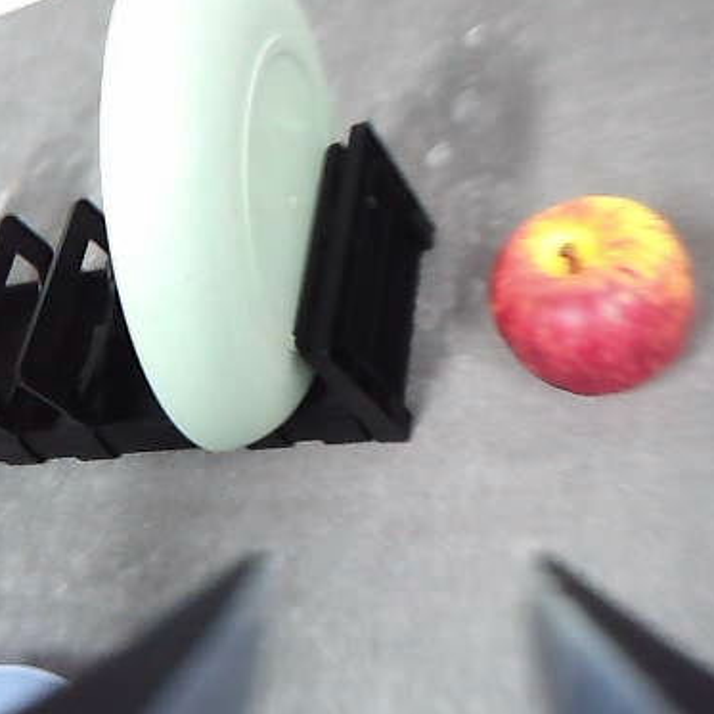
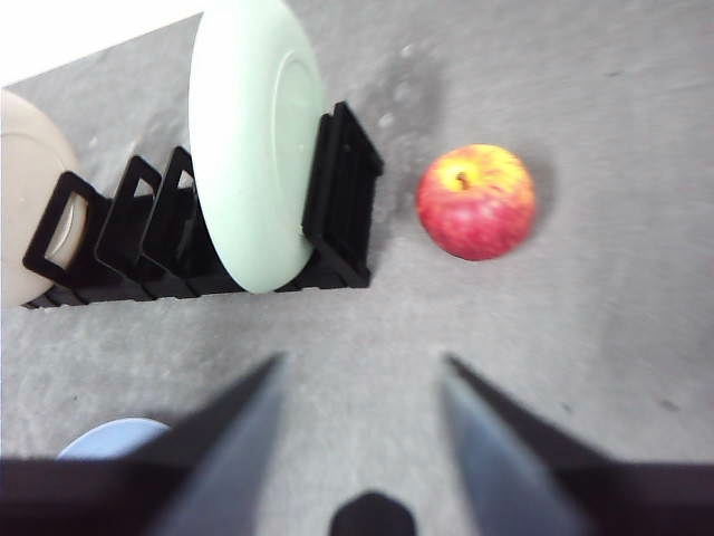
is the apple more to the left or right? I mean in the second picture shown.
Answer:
Right.
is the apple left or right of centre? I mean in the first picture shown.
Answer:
Right.
